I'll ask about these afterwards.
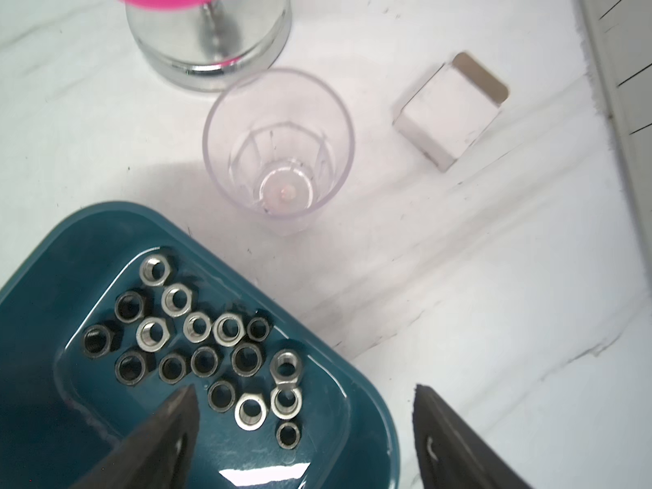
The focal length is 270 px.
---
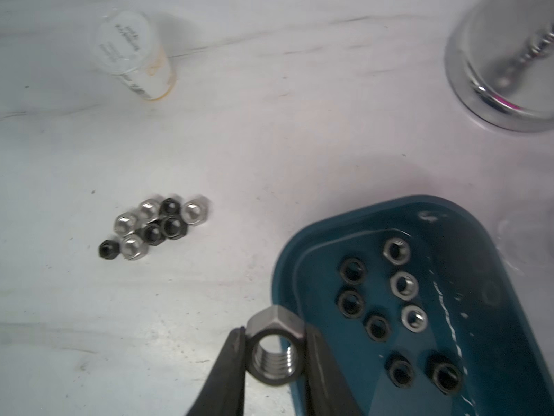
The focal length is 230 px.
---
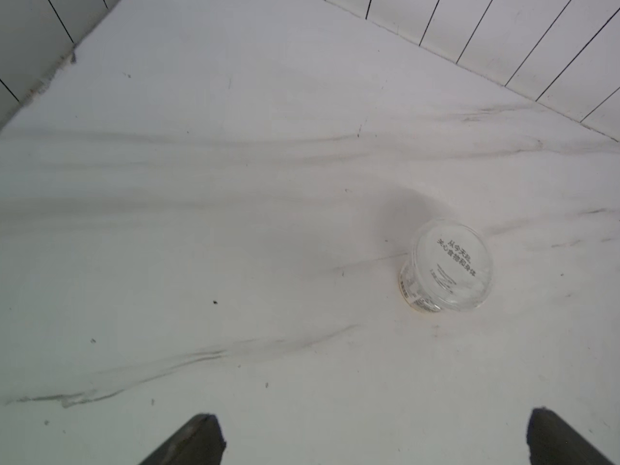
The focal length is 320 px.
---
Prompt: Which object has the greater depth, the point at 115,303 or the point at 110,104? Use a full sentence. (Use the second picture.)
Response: Between the point at 115,303 and the point at 110,104, the object deeper in the scene is the point at 110,104.

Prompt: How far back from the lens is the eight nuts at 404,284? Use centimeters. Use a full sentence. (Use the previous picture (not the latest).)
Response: From the lens, the eight nuts at 404,284 is about 21.8 centimetres away.

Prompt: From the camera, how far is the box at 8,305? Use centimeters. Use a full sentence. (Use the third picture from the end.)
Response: The range from the camera to the box at 8,305 is 15.5 centimetres.

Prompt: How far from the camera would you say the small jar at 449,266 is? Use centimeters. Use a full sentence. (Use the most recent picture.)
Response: From the lens, the small jar at 449,266 is about 23.1 centimetres away.

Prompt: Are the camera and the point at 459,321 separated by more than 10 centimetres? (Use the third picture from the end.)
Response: yes

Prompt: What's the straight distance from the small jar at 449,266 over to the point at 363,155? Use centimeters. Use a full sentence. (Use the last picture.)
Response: The point at 363,155 lies at a distance from the small jar at 449,266 of about 14.6 centimetres.

